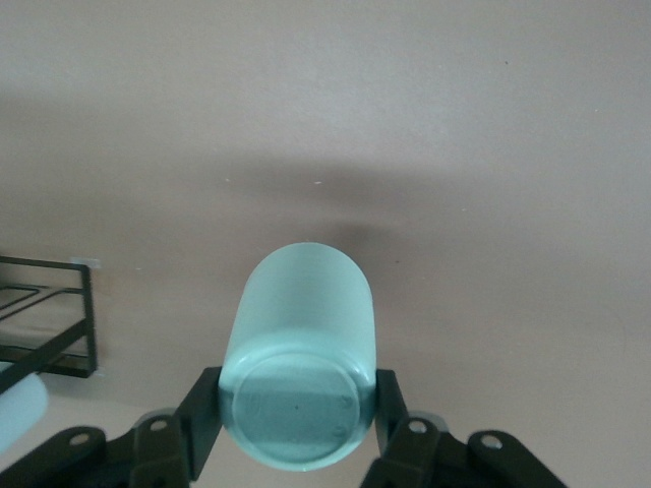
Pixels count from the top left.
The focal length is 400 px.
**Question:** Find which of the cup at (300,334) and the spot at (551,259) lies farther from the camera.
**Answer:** spot at (551,259)

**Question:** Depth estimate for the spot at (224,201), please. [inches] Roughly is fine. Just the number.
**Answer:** 15

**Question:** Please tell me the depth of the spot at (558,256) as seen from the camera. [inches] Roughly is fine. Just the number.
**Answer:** 15

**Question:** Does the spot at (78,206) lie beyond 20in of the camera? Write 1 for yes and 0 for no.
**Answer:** 0

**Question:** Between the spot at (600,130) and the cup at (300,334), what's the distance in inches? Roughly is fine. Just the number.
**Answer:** 14

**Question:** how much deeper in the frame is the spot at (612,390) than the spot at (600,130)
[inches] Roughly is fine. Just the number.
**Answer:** 3

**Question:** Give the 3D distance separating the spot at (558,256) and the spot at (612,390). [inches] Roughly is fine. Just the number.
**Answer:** 7

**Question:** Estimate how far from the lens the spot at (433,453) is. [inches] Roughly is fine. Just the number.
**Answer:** 4

